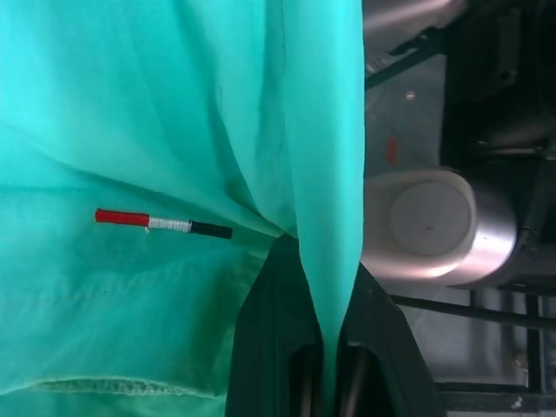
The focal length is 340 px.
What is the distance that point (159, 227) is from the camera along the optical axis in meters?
0.10

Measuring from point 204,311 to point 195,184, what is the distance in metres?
0.04

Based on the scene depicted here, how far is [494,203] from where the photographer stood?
245 mm

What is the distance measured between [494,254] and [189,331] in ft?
0.78

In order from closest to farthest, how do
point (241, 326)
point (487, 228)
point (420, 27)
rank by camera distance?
point (241, 326) → point (487, 228) → point (420, 27)

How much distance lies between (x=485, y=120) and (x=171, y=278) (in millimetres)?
269

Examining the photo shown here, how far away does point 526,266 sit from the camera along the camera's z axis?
25.2 cm

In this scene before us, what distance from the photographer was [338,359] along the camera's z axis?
61 mm

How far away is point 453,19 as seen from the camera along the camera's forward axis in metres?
0.30

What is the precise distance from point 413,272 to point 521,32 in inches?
7.27

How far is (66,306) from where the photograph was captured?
0.09 metres

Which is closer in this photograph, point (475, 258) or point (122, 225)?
point (122, 225)

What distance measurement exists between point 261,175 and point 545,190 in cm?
25.7

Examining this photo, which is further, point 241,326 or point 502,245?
point 502,245

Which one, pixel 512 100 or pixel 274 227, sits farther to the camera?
pixel 512 100

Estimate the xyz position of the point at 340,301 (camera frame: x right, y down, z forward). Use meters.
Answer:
(0.011, 0.016, 0.062)

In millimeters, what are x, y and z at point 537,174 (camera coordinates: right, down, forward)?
(190, -28, 247)

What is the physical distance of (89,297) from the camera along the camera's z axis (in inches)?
3.73

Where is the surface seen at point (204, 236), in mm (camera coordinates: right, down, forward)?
(-22, 7, 104)

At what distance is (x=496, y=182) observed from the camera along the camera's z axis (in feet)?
0.86

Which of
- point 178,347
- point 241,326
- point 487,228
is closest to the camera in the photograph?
point 241,326

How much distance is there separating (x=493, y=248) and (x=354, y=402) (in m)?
0.23

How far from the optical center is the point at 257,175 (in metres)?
0.09
